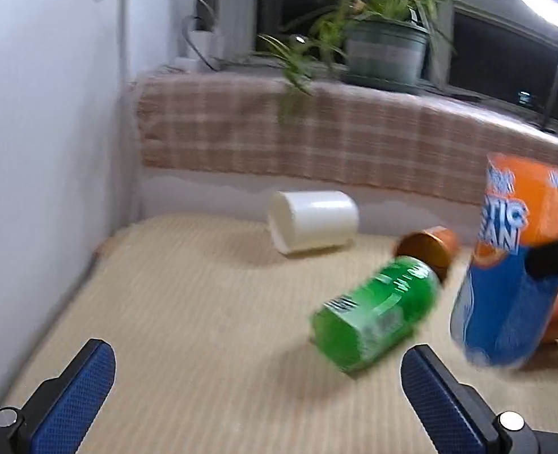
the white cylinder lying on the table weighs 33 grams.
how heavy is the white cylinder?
the white cylinder weighs 33 grams.
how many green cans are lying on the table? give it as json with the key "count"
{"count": 1}
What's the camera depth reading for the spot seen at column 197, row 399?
roughly 23.4 cm
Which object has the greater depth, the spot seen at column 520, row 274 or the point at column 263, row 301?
the point at column 263, row 301
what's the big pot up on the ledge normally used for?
holding a plant
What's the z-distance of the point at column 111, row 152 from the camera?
roughly 45.0 cm
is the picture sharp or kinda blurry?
kinda blurry
